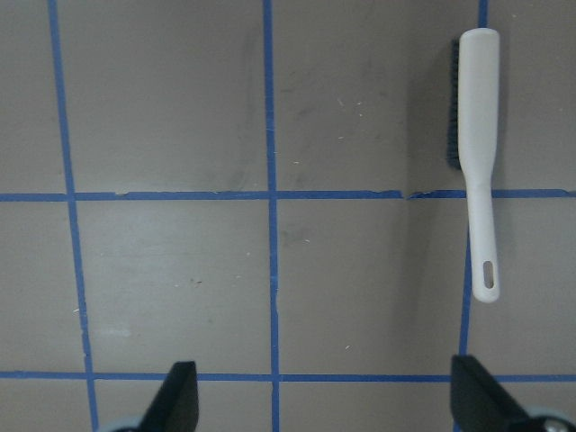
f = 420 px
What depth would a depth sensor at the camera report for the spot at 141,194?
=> 19.7 inches.
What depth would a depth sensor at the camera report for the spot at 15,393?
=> 21.9 inches.
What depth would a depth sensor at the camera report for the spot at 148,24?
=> 18.2 inches.
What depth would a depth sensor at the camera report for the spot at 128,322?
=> 20.9 inches.
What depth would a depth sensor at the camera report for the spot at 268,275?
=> 20.2 inches.
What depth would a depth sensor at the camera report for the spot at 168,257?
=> 20.2 inches.
